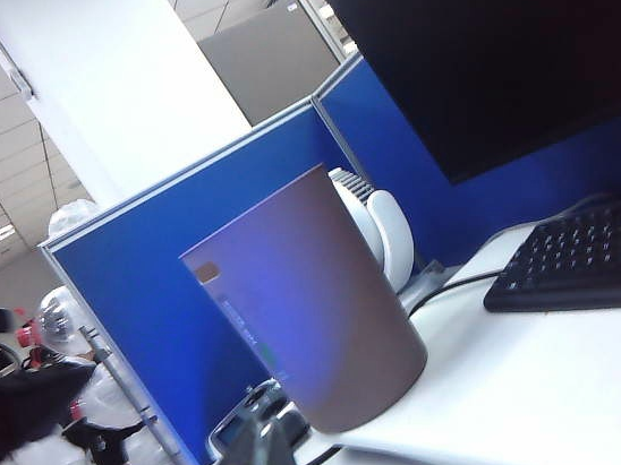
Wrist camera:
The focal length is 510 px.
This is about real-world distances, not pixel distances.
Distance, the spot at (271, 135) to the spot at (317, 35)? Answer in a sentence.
The spot at (271, 135) and the spot at (317, 35) are 1461 millimeters apart.
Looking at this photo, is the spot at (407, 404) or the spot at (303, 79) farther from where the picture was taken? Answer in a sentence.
Checking the spot at (407, 404) against the spot at (303, 79), the farther from the camera turns out to be the spot at (303, 79).
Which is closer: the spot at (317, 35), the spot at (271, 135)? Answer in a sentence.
For the spot at (317, 35) versus the spot at (271, 135), closer to the camera is the spot at (271, 135).
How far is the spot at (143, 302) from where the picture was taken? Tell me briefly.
The spot at (143, 302) is at a depth of 851 millimeters.
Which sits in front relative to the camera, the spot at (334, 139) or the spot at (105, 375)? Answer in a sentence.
Of the spot at (334, 139) and the spot at (105, 375), the one in front from the camera's view is the spot at (334, 139).
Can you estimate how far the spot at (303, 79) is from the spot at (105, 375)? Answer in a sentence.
The distance of the spot at (105, 375) from the spot at (303, 79) is about 1399 millimeters.
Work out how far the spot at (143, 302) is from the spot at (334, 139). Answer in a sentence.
The direct distance between the spot at (143, 302) and the spot at (334, 139) works out to 501 millimeters.
